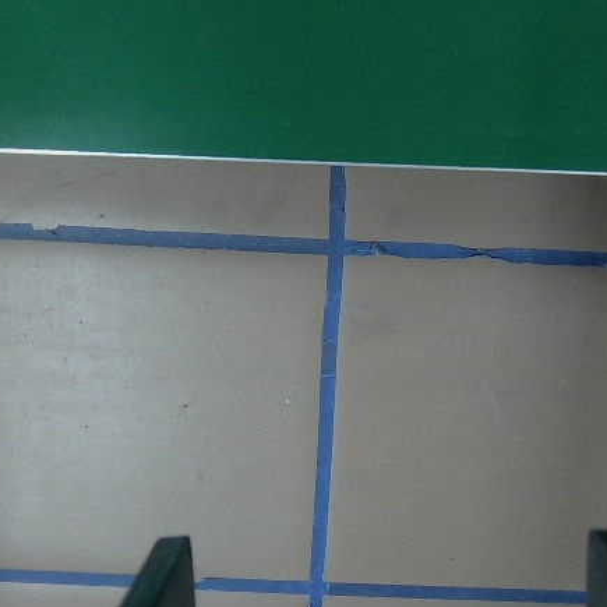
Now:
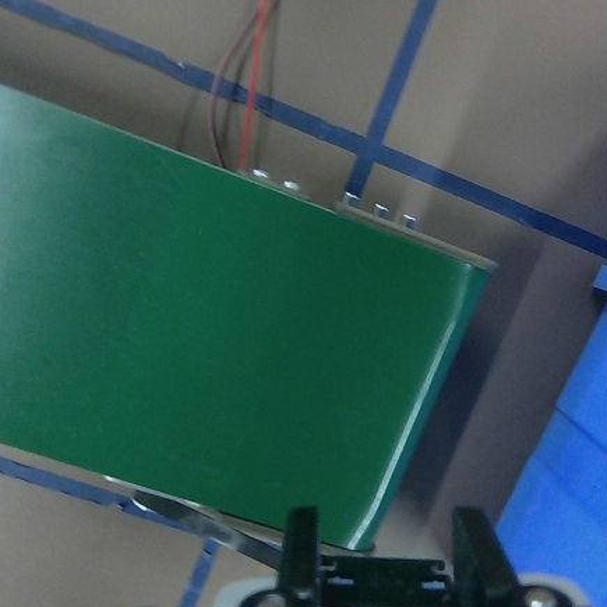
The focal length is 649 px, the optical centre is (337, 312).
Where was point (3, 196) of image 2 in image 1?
out of view
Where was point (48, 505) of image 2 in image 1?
[548, 285]
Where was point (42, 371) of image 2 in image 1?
[605, 99]
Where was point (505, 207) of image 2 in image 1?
out of view
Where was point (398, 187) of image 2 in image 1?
out of view
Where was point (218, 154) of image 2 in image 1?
out of view
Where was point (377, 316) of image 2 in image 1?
out of view
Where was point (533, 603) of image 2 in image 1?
on the gripper
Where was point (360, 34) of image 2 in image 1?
out of view
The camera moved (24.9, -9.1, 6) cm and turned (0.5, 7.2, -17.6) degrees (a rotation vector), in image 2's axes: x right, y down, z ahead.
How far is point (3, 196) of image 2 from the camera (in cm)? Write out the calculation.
Match in image 1: out of view, so can't triangulate
Depth ≈ 27.1 cm
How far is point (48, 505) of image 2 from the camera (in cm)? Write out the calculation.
Match in image 1: (548, 285)
Lens distortion: small
Without the rotation = (548, 285) rotated by (-0.5, -7.2, 17.6) degrees = (460, 342)
Disparity in x = 460 - 48 = 412 px
Pixels from centre = 460 - 337 = 123 px
Depth = (focal length × move right - pixels from centre × move ahead) / disparity = (649 × 24.9 - 123 × 6) / 412 = (16160.1 - 738) / 412 = 15422.1 / 412 = 37.4 cm
